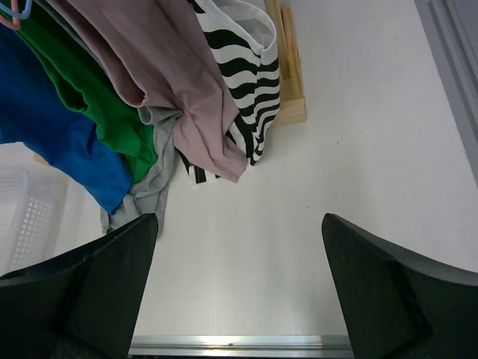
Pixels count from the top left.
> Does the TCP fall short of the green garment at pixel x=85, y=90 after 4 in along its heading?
yes
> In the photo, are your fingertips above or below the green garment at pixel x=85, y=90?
below
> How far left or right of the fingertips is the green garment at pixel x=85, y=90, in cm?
19.9 left
